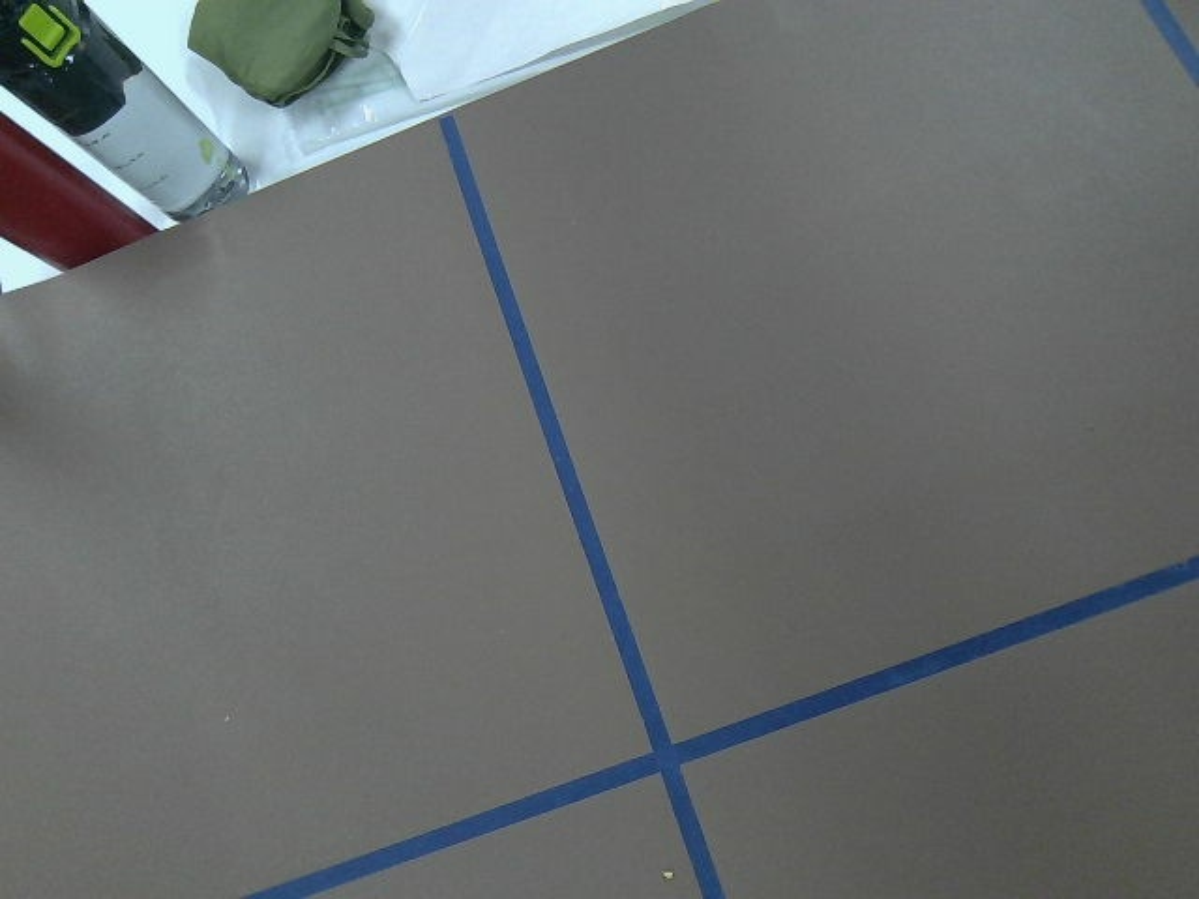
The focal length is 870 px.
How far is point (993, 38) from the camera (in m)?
0.49
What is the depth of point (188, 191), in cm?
61.3
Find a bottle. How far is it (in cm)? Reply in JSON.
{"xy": [115, 113], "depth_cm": 54.7}
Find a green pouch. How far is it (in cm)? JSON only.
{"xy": [283, 42], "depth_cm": 63.6}
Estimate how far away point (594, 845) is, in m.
0.43
